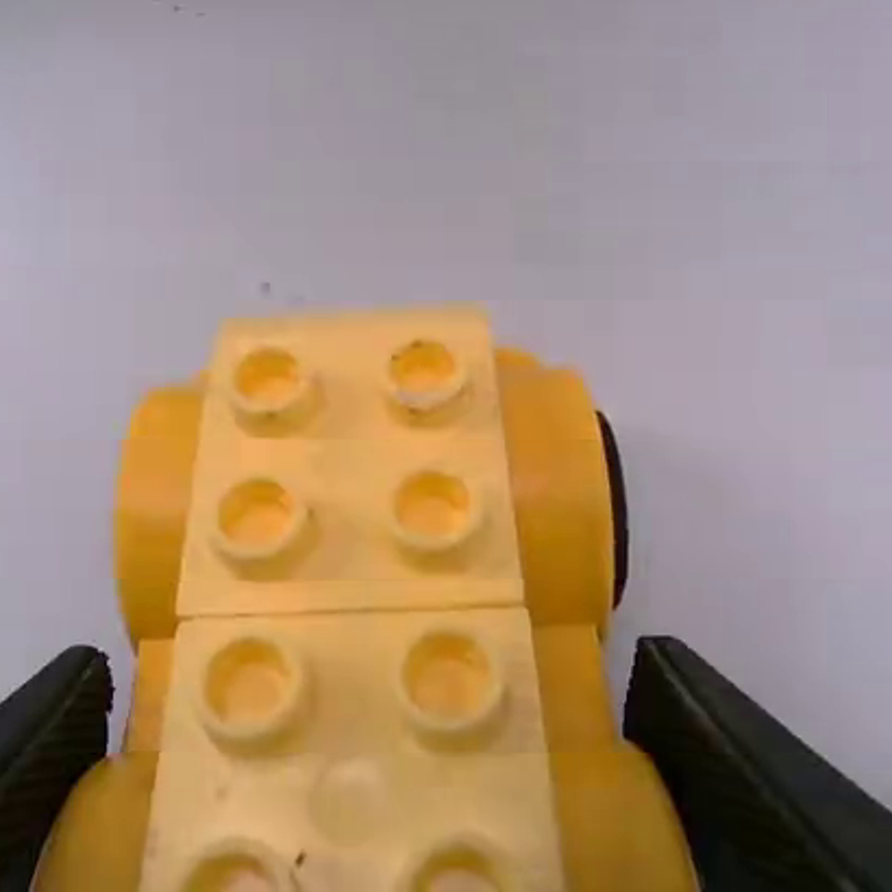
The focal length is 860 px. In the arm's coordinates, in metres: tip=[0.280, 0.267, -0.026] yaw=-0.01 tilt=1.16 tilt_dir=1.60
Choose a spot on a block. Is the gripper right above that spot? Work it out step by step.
Block: pixel (357, 751)
Spot straight below the gripper: (383, 692)
Gap right in the picture ≈ -0.001 m
Gap up in the picture ≈ -0.012 m
Picture right, in the arm's axes = (cos(yaw), sin(yaw)) = (cos(-0.01), sin(-0.01)) = (1.000, -0.010)
Picture up, in the arm's axes = (-sin(yaw), cos(yaw)) = (0.010, 1.000)
Move = gap right × picture right + gap up × picture up = -0.001 × (1.000, -0.010) + (-0.012) × (0.010, 1.000) = (-0.001, -0.012) m
Goal = tip + move = (0.280, 0.267) + (-0.001, -0.012) = (0.279, 0.255) m
Distance to move = √((-0.001)² + (-0.012)²) = 0.012 m
Lined up (within 0.02 m)? 0.012 < 0.02, so yes
